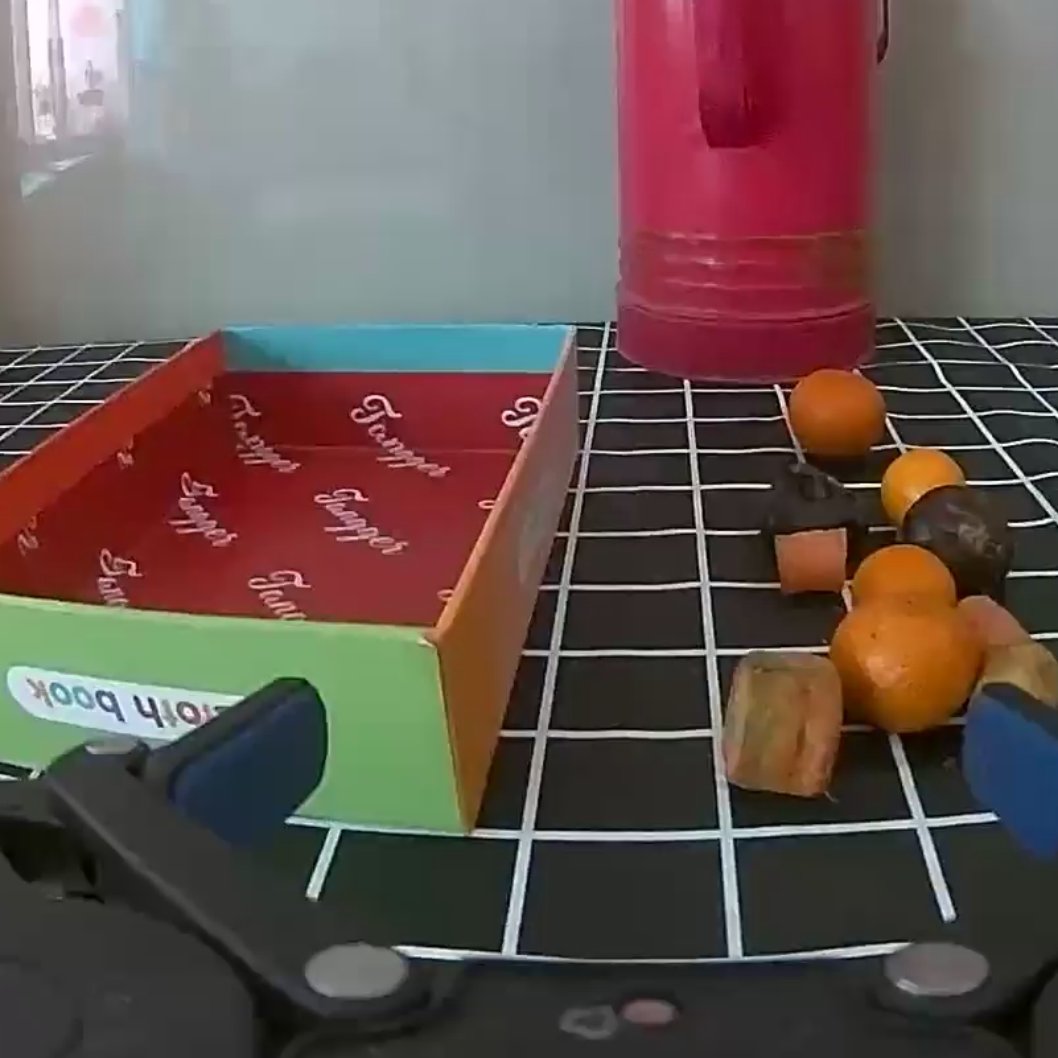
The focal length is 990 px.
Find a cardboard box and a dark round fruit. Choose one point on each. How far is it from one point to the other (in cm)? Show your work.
Cardboard box: pixel (341, 510), depth ≈ 37.4 cm
Dark round fruit: pixel (950, 522), depth ≈ 31.0 cm
Difference in the image plane ≈ 21.9 cm
Depth difference = 37.4 - 31.0 = 6.4 cm
Distance = √(difference in the image plane² + depth difference²) = √(21.9² + 6.4²) = 22.8 cm
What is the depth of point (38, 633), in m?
0.20
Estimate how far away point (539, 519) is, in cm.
31.2
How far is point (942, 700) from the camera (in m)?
0.24
